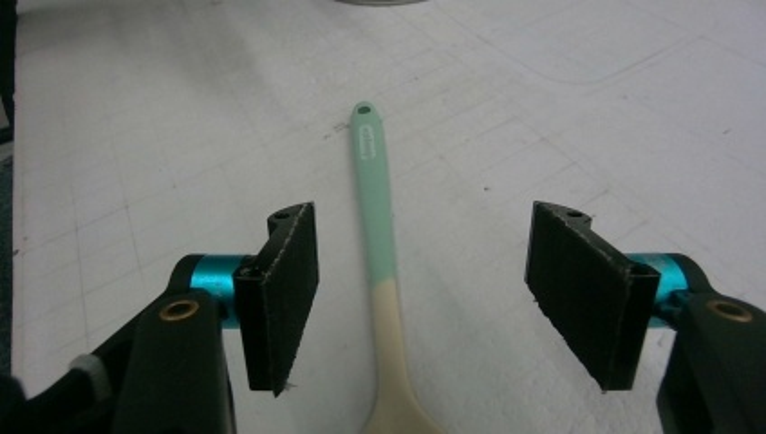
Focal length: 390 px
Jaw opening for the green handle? 1.3cm
